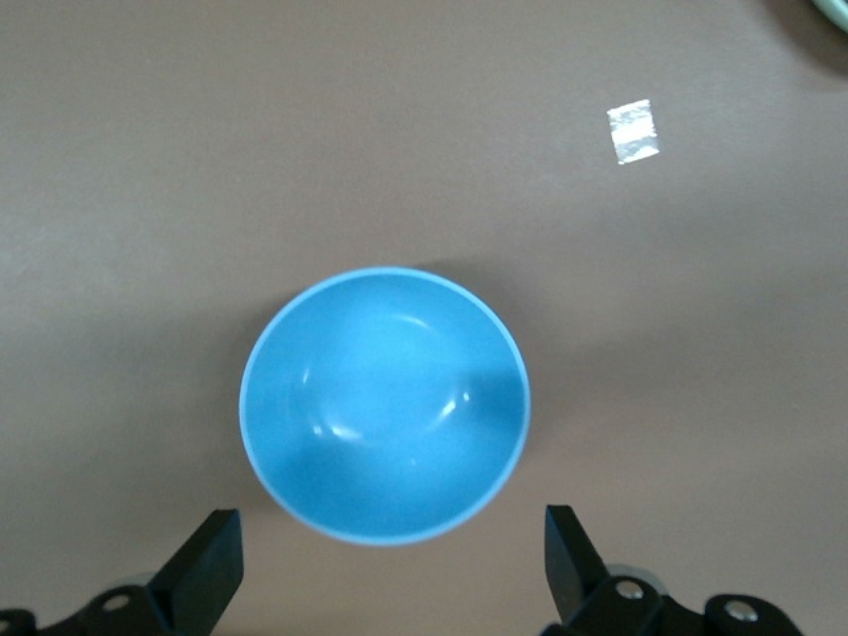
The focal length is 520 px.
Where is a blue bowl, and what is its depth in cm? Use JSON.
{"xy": [384, 404], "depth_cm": 28.4}
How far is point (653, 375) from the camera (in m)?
0.309
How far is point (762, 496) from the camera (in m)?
0.330
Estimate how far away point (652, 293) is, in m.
0.300
